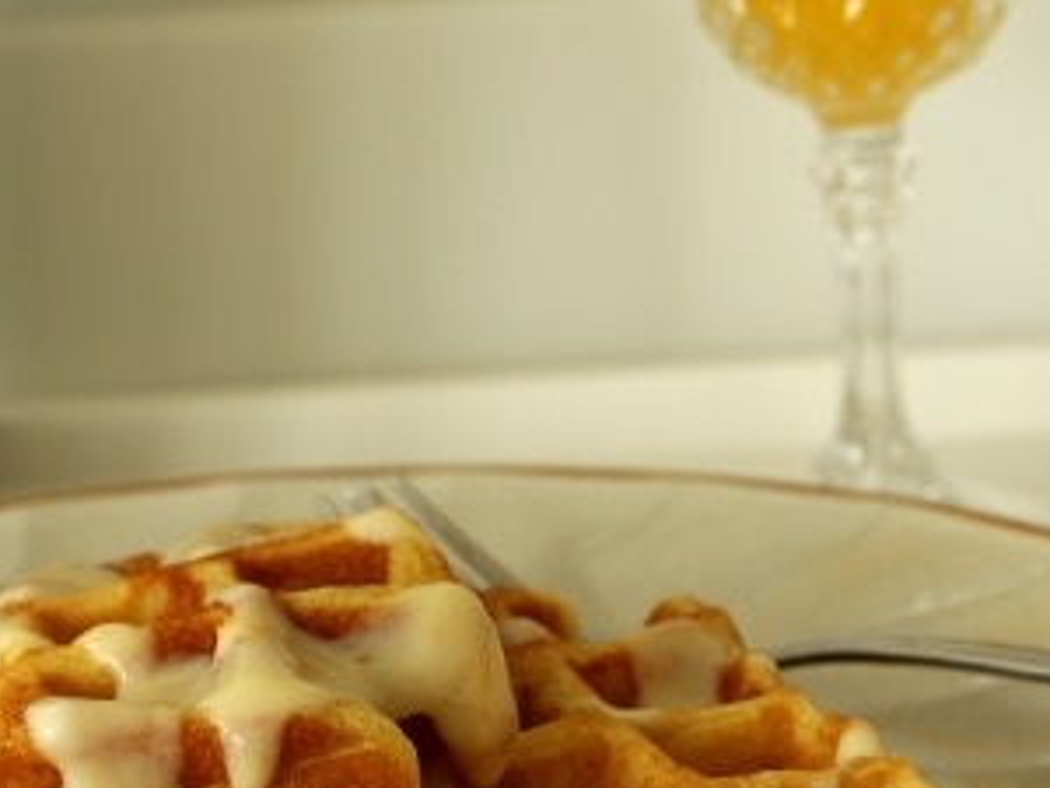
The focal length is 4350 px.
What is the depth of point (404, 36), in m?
0.916
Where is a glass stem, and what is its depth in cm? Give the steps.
Position in the image: (869, 313)
Edges: (862, 131), (880, 488)
Size in the image = sqrt((880 - 862)^2 + (488 - 131)^2) = 357 px
True size ≈ 7.1 cm
Distance = focal length * true size / size in the image = 4350 * 7.1 / 357 = 86.5 cm
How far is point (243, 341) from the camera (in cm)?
95.5
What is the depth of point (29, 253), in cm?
94.6
